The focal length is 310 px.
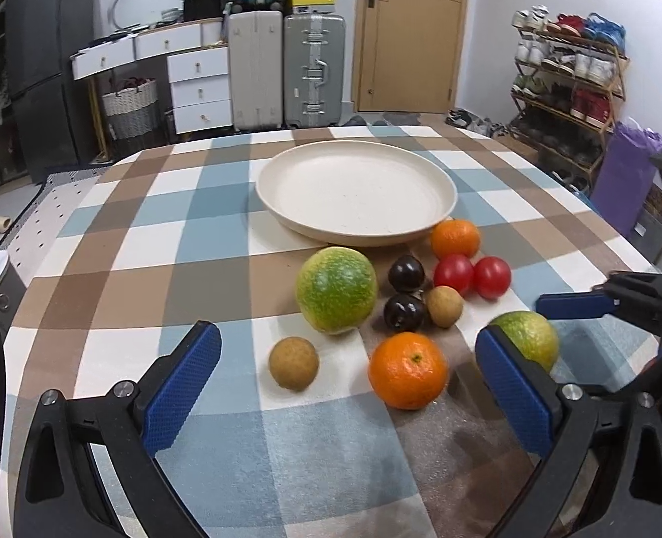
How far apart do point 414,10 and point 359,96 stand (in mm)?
1033

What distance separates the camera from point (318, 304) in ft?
0.562

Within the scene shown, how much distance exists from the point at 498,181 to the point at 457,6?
9.906 feet

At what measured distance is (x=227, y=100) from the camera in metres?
1.667

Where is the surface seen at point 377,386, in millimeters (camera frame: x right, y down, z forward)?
(23, 61, 149)

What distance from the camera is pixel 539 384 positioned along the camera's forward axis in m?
0.066

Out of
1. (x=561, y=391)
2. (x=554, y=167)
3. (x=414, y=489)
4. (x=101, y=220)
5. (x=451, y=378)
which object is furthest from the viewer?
(x=554, y=167)

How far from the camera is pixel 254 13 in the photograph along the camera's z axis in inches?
50.92

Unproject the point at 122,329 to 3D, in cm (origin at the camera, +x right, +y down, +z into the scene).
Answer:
(-15.7, 5.0, 19.0)

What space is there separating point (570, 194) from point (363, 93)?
103.73 inches

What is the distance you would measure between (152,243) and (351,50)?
2.717m

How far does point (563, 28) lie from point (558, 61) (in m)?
0.211

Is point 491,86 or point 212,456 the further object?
point 491,86

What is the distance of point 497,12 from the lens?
1706 mm

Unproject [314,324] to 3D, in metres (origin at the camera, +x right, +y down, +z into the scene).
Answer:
(-0.010, 0.032, 0.178)

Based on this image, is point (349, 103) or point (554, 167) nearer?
point (554, 167)

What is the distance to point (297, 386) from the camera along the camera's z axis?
0.157 meters

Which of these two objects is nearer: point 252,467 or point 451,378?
point 252,467

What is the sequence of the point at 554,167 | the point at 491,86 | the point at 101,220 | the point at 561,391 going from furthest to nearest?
the point at 491,86, the point at 554,167, the point at 101,220, the point at 561,391

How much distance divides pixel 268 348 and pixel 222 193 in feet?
0.713

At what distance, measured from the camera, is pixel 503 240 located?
0.269 m

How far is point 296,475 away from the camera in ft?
0.428

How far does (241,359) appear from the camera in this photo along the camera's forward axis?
0.598 feet
